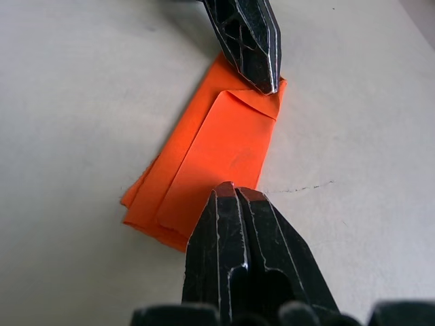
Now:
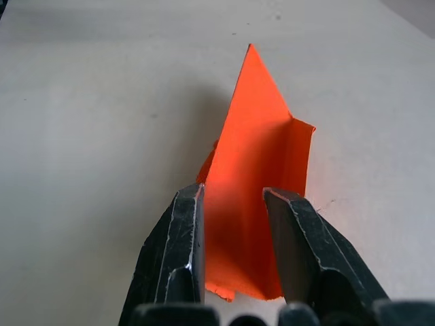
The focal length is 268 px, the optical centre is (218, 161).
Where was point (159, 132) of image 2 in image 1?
[145, 31]
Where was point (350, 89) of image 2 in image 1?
[358, 64]
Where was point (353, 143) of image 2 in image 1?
[352, 115]
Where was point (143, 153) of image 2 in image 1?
[120, 48]
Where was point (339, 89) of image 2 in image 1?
[348, 60]
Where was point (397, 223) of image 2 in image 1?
[377, 202]
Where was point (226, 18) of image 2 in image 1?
out of view
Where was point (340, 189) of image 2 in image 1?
[331, 154]
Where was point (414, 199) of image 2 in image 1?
[396, 185]
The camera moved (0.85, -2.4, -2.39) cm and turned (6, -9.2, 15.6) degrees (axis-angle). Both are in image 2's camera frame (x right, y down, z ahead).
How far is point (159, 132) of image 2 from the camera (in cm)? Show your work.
Same point in image 1: (145, 31)
Lens distortion: small
With the camera's turn undone = (145, 31) rotated by (-6, 9.2, -15.6) degrees = (165, 85)
Shift in y = 85 − 132 = -47 px
Pixels from centre = 85 − 161 = -76 px
Depth = (focal length × move down − pixels from centre × move ahead) / shift = (268 × (-2.4) − (-76) × (-2.39)) / (-47) = (-643.2 − 181.64) / (-47) = -824.84 / (-47) = 17.5 cm
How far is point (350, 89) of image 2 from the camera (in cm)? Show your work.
Same point in image 1: (358, 64)
Lens distortion: small
With the camera's turn undone = (358, 64) rotated by (-6, 9.2, -15.6) degrees = (380, 46)
Shift in y = 46 − 89 = -43 px
Pixels from centre = 46 − 161 = -115 px
Depth = (focal length × move down − pixels from centre × move ahead) / shift = (268 × (-2.4) − (-115) × (-2.39)) / (-43) = (-643.2 − 274.85) / (-43) = -918.05 / (-43) = 21.3 cm
